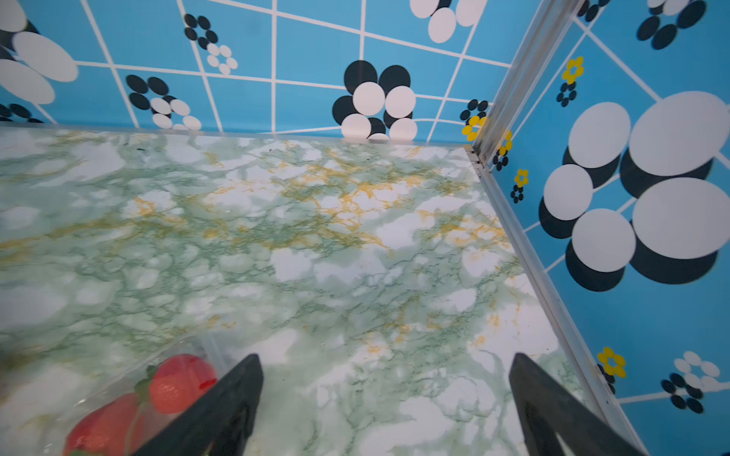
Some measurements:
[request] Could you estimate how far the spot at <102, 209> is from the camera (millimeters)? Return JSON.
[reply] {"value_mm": 297}
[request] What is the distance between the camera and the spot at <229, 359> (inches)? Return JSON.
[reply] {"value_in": 9.2}
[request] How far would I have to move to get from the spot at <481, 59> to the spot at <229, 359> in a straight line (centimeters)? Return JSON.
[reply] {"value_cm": 53.0}
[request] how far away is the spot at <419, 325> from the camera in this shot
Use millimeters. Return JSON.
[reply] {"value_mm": 287}
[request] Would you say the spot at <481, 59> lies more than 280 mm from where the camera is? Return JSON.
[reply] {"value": true}
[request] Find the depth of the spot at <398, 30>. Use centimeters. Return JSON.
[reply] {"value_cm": 38.4}
